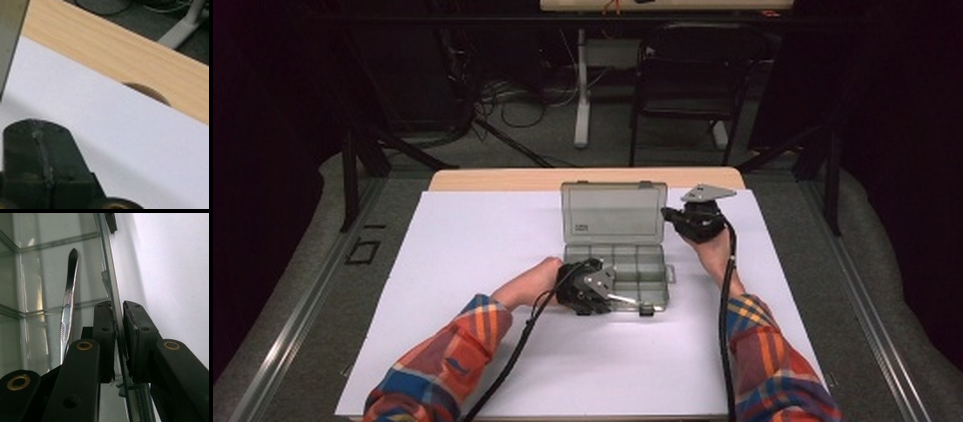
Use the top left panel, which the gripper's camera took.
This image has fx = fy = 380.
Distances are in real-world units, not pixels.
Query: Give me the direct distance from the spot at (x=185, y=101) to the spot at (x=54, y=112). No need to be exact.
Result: 11 centimeters.
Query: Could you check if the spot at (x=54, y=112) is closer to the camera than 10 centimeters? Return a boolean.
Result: False
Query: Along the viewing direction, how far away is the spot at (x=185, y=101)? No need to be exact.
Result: 30 centimeters.
